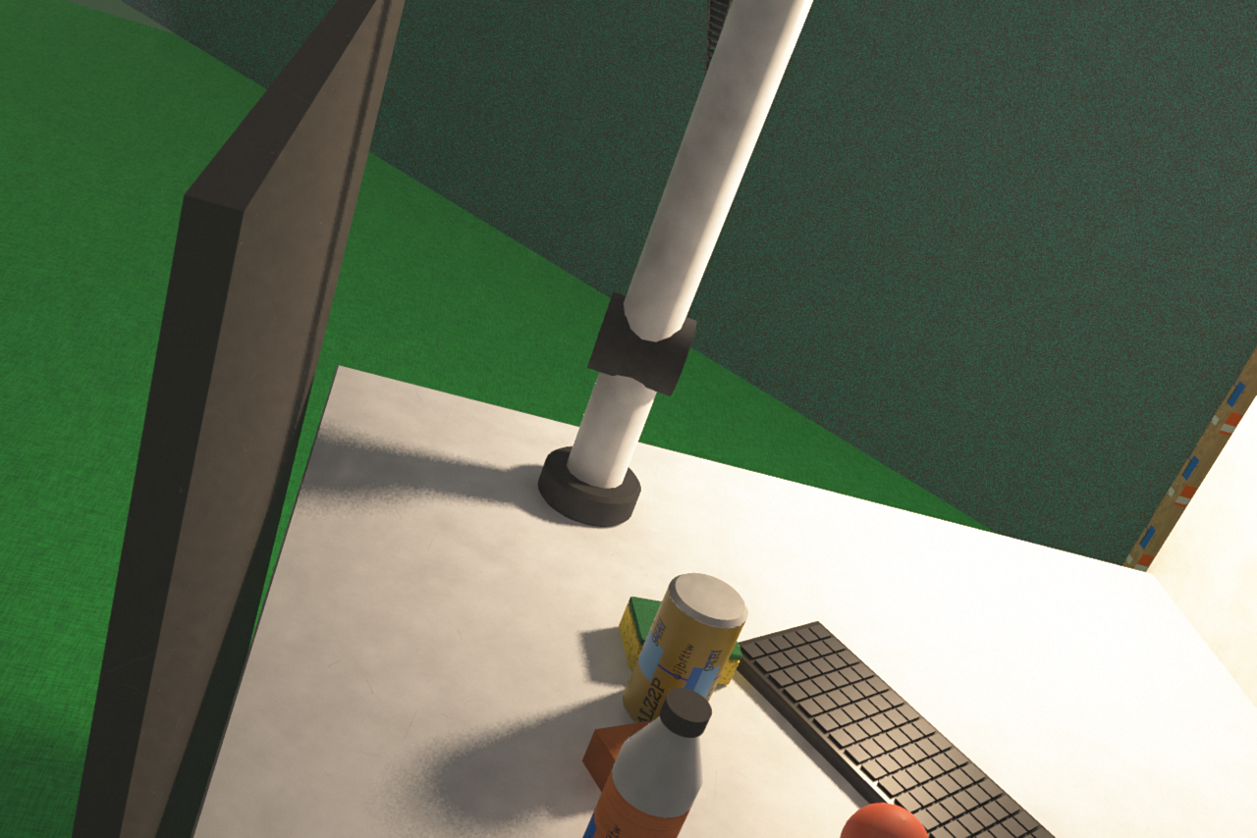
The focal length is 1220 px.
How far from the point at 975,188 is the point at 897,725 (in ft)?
7.716

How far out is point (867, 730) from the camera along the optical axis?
1.046 metres

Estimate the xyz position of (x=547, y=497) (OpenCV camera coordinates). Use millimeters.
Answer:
(-81, 78, 1227)

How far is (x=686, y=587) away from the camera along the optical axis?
951 millimetres

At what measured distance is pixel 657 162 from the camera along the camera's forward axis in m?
3.693

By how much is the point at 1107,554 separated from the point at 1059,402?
1.344 ft

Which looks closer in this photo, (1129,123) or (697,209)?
(697,209)

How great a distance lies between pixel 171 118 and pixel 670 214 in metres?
3.416

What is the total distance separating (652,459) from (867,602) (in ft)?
0.956

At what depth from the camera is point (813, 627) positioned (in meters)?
1.161

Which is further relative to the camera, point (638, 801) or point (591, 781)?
point (591, 781)

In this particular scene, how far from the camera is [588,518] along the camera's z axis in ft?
3.986

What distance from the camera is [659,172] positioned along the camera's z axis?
369.5 centimetres

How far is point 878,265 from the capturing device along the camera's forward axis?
3346mm

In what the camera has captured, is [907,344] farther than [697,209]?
Yes

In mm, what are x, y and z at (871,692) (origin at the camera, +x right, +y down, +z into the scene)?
(218, 246, 1099)

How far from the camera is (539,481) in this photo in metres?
1.246
